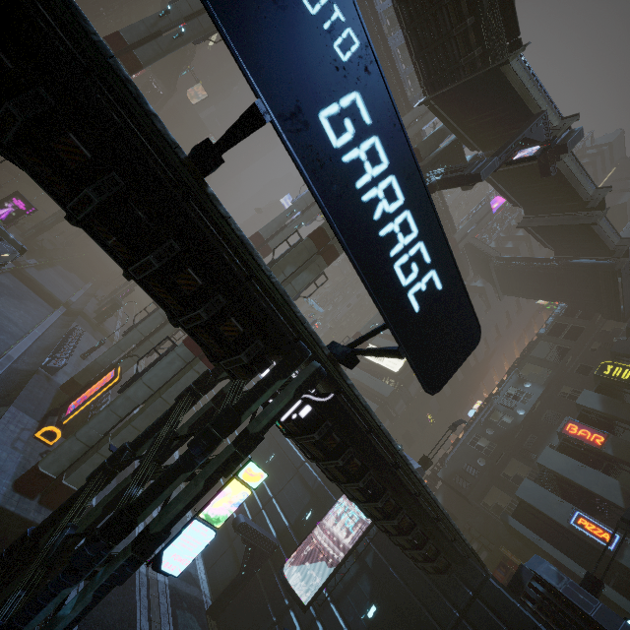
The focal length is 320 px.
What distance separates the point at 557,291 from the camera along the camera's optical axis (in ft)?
106

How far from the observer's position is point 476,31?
1521cm

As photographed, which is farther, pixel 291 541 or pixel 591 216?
pixel 591 216

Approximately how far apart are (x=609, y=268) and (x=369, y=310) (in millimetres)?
45666

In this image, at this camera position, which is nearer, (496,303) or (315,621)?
(315,621)

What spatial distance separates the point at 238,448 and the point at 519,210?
5672cm

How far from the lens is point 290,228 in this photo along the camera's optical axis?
29.0 meters

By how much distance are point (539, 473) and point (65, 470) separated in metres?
29.7

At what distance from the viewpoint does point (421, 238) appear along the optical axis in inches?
228

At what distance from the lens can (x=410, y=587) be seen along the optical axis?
14188 millimetres

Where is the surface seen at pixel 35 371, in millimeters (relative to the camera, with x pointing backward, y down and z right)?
(-22312, 4009, -19767)

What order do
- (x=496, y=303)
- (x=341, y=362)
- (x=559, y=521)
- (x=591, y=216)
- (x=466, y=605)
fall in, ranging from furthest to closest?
(x=496, y=303)
(x=591, y=216)
(x=559, y=521)
(x=466, y=605)
(x=341, y=362)

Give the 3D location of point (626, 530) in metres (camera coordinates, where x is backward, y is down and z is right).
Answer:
(-14.13, 9.65, 13.98)

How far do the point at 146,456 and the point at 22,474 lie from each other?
11.0 meters

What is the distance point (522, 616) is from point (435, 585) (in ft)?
10.8

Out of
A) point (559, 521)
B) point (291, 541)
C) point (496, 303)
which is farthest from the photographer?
point (496, 303)

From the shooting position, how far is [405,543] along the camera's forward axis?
1205 centimetres

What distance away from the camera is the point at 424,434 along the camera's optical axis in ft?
143

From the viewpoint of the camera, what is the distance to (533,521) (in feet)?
70.2

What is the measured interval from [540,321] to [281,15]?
6304 centimetres

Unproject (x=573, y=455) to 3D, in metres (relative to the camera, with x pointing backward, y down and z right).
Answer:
(-22.95, 10.22, 18.83)

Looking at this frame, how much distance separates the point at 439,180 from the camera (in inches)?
685

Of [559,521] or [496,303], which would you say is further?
[496,303]
